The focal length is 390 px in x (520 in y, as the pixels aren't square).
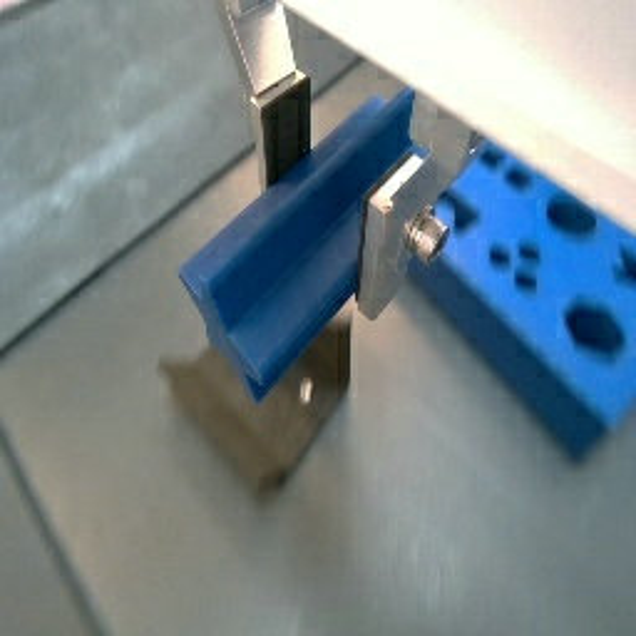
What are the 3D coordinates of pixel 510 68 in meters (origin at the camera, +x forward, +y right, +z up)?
(0.064, 0.033, 0.031)

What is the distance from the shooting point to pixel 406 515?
28.5 cm

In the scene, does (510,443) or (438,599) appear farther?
(510,443)

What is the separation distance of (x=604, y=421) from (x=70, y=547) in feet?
1.270

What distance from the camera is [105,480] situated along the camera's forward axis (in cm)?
31.1

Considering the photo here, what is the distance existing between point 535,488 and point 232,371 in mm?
252

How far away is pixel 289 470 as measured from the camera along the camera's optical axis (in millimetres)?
303

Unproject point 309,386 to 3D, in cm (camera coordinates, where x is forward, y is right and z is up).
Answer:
(32.6, -0.1, -4.3)

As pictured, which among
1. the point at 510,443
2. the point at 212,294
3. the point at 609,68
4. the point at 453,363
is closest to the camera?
the point at 609,68

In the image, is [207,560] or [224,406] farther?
[224,406]

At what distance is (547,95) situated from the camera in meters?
0.061

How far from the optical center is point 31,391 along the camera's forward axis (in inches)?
13.99

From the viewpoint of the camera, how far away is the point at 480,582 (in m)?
0.262

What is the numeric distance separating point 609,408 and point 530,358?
0.054 m

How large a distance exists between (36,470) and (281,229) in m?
0.314

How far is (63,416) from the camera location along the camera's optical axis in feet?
1.119

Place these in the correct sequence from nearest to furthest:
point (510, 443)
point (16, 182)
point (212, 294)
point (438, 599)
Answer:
point (212, 294), point (438, 599), point (510, 443), point (16, 182)

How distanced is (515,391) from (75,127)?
0.476 metres

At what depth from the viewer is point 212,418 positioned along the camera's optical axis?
0.294 metres

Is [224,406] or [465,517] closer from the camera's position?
[465,517]

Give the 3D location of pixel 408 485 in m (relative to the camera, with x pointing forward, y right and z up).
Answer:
(0.295, 0.075, -0.096)

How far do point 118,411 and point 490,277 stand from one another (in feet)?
1.090

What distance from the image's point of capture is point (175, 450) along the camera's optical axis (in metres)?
0.320
